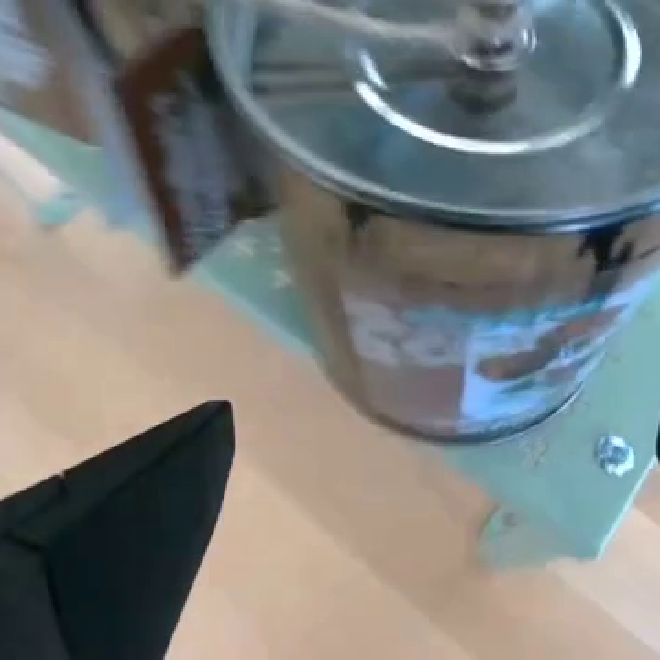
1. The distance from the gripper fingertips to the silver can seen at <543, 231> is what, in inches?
1.9
